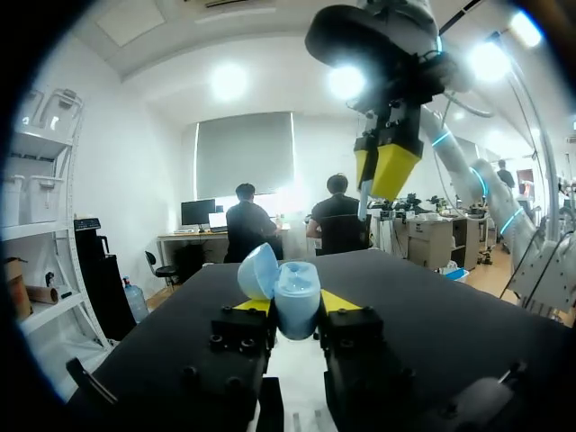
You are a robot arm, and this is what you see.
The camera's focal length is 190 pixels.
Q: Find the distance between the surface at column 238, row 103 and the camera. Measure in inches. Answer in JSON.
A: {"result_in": 89.0}
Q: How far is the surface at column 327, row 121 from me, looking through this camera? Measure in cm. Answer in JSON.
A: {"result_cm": 270.5}
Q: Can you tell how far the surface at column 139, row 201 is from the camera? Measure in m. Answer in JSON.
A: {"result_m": 1.611}
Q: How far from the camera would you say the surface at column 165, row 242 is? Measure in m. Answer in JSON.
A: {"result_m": 2.044}
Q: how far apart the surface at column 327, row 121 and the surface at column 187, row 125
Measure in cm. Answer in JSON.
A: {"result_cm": 233.1}
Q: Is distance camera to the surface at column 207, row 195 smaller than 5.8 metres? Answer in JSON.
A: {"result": true}
